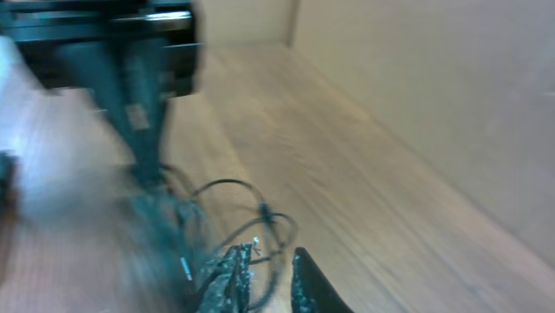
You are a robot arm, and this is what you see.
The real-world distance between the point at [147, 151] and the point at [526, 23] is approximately 0.564 m.
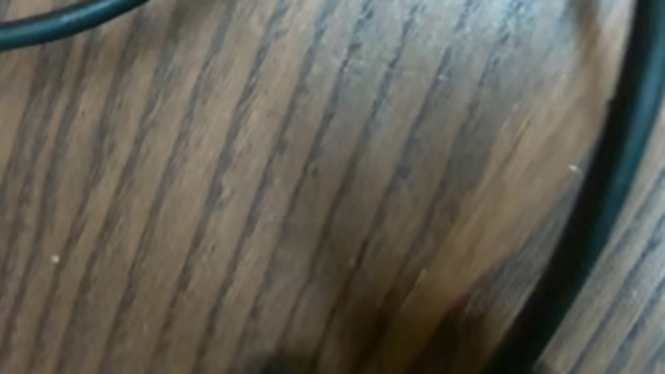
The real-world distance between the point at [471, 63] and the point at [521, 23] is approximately 0.010 m.
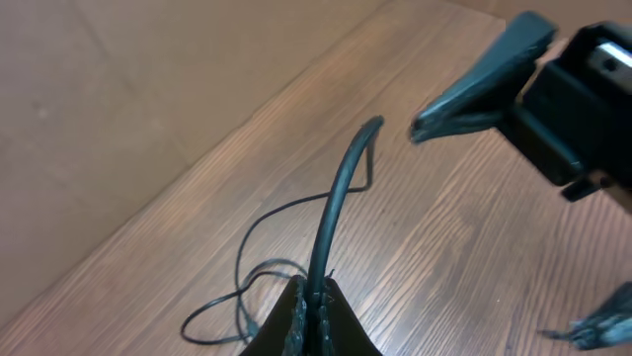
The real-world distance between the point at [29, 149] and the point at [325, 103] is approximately 0.463 m.
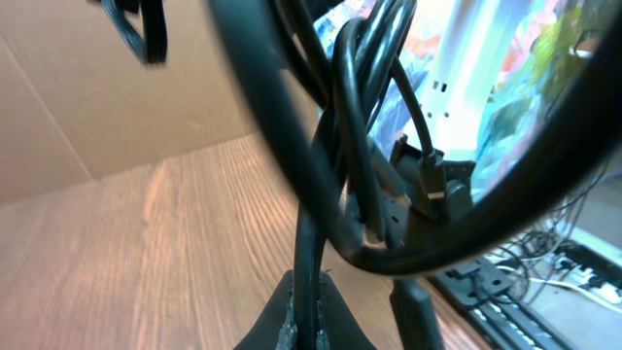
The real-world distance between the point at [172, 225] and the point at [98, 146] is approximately 0.331 m.
